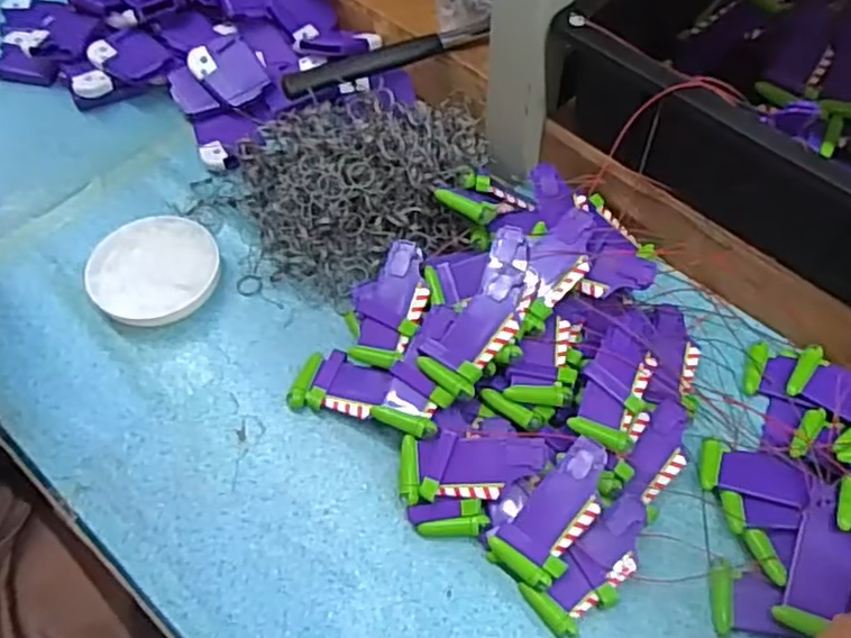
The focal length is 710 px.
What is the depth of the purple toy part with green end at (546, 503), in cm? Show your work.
Edges: (604, 449), (497, 565)
True size ~ 9.5 cm
Size in the image = sqrt((604 - 497)**2 + (565 - 449)**2) = 158 px
Distance from the camera = focal length * true size / size in the image = 710 * 9.5 / 158 = 42.7 cm
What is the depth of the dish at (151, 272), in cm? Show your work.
Edges: (83, 274), (220, 273)
True size ~ 10.0 cm
Size in the image = sqrt((220 - 83)**2 + (274 - 273)**2) = 137 px
Distance from the camera = focal length * true size / size in the image = 710 * 10.0 / 137 = 51.8 cm
